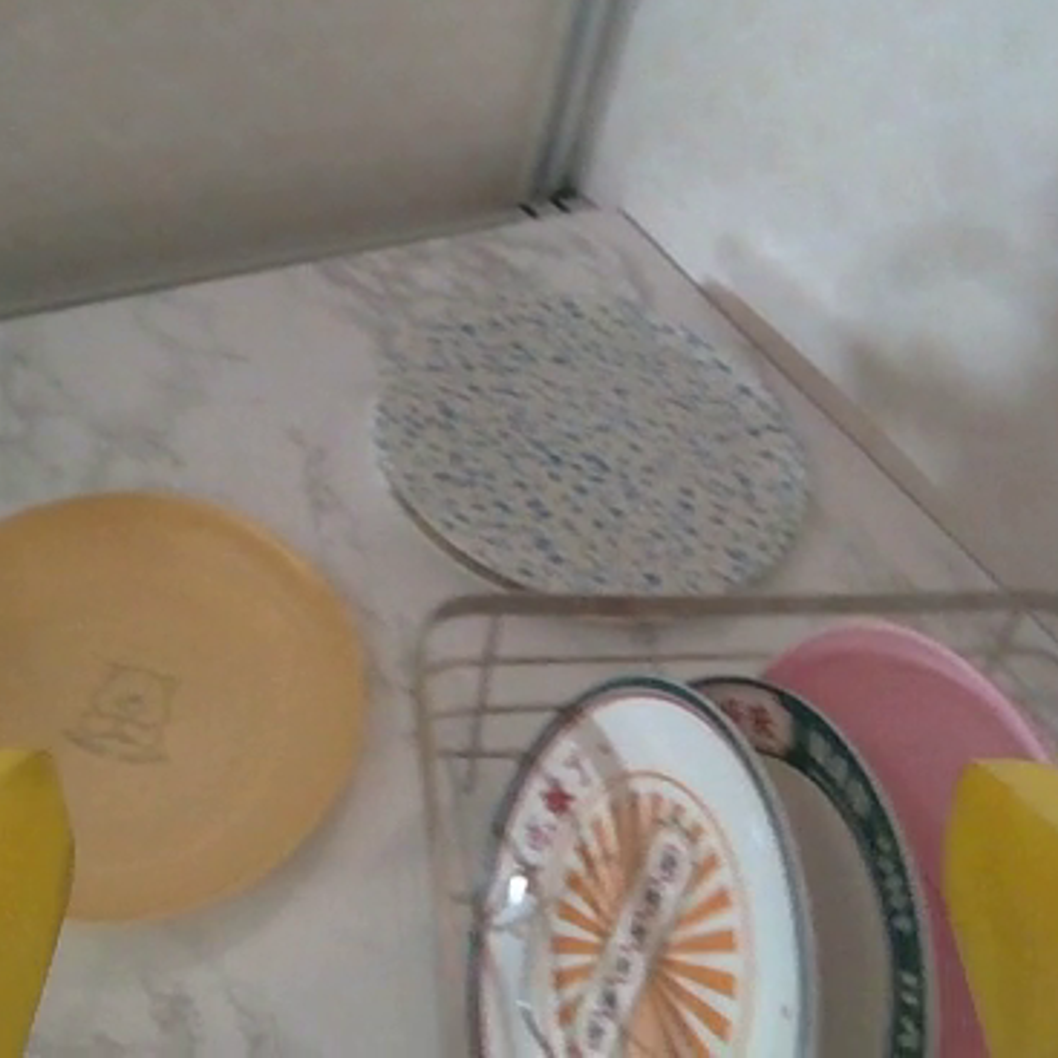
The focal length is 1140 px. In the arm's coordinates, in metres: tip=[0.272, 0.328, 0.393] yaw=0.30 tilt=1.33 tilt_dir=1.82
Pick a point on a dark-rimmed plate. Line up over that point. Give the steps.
Dark-rimmed plate: pixel (877, 857)
Spot straight below the gripper: below the picture
Error right in the picture ≈ 0.148 m
Error up in the picture ≈ 0.116 m
Picture right, in the arm's axes = (cos(yaw), sin(yaw)) = (cos(0.30), sin(0.30)) = (0.955, 0.296)
Picture up, in the arm's axes = (-sin(yaw), cos(yaw)) = (-0.296, 0.955)
Move = error right × picture right + error up × picture up = 0.148 × (0.955, 0.296) + 0.116 × (-0.296, 0.955) = (0.107, 0.155) m
Goal = tip + move = (0.272, 0.328) + (0.107, 0.155) = (0.379, 0.483) m
Length of the move = √(0.107² + 0.155²) = 0.188 m
Already lined up (within 0.02 m)? 0.188 ≥ 0.02, so no
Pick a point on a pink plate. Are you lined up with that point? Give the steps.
Pink plate: pixel (949, 739)
Spot straight below the gripper: below the picture
Error right in the picture ≈ 0.175 m
Error up in the picture ≈ 0.151 m
Picture right, in the arm's axes = (cos(yaw), sin(yaw)) = (cos(0.30), sin(0.30)) = (0.955, 0.296)
Picture up, in the arm's axes = (-sin(yaw), cos(yaw)) = (-0.296, 0.955)
Move = error right × picture right + error up × picture up = 0.175 × (0.955, 0.296) + 0.151 × (-0.296, 0.955) = (0.122, 0.196) m
Goal = tip + move = (0.272, 0.328) + (0.122, 0.196) = (0.394, 0.524) m
Length of the move = √(0.122² + 0.196²) = 0.231 m
Lined up (within 0.02 m)? 0.231 ≥ 0.02, so no
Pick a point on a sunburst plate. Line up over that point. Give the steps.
Sunburst plate: pixel (641, 900)
Spot straight below the gripper: below the picture
Error right in the picture ≈ 0.098 m
Error up in the picture ≈ 0.131 m
Picture right, in the arm's axes = (cos(yaw), sin(yaw)) = (cos(0.30), sin(0.30)) = (0.955, 0.296)
Picture up, in the arm's axes = (-sin(yaw), cos(yaw)) = (-0.296, 0.955)
Move = error right × picture right + error up × picture up = 0.098 × (0.955, 0.296) + 0.131 × (-0.296, 0.955) = (0.055, 0.154) m
Goal = tip + move = (0.272, 0.328) + (0.055, 0.154) = (0.327, 0.482) m
Length of the move = √(0.055² + 0.154²) = 0.164 m
Already lined up (within 0.02 m)? 0.164 ≥ 0.02, so no
